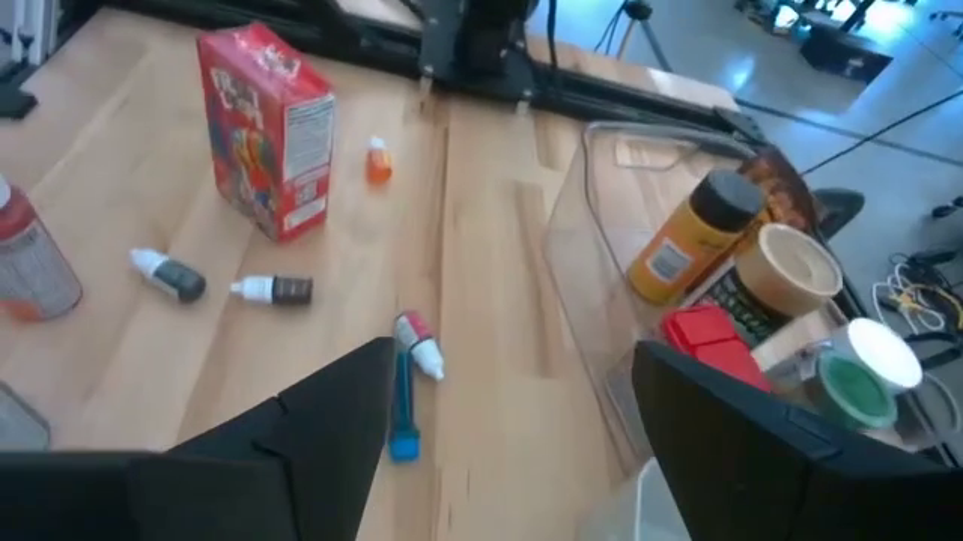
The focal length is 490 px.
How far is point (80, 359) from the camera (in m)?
0.266
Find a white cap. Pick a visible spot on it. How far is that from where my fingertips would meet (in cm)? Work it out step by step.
Where the fingertips would meet: at (525, 356), depth ≈ 10.9 cm
White cap: at (426, 352), depth ≈ 30.8 cm
Ahead = object depth - fingertip depth = 30.8 - 10.9 = 19.9 cm
Right of the fingertips ≈ -4.3 cm
Down from the fingertips ≈ 3.1 cm
Distance = sqrt(ahead^2 + right^2 + down^2) = sqrt(19.9^2 + (-4.3)^2 + 3.1^2) = 20.6 cm
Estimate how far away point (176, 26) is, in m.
0.469
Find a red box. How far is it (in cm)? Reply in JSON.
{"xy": [268, 98], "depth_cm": 26.7}
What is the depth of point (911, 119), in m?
3.398
